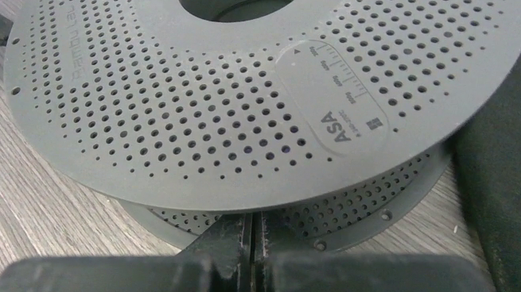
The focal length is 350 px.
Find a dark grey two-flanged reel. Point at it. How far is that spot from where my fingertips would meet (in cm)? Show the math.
Where the fingertips would meet: pixel (254, 199), depth ≈ 14.9 cm
Dark grey two-flanged reel: pixel (227, 86), depth ≈ 10.5 cm
Ahead = object depth - fingertip depth = 10.5 - 14.9 = -4.4 cm
Right of the fingertips ≈ -0.7 cm
Down from the fingertips ≈ -4.0 cm
Total distance = sqrt(ahead^2 + right^2 + down^2) = sqrt((-4.4)^2 + (-0.7)^2 + (-4.0)^2) = 6.0 cm
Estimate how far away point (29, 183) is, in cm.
18.5
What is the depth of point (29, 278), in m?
0.033
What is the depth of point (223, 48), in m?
0.113
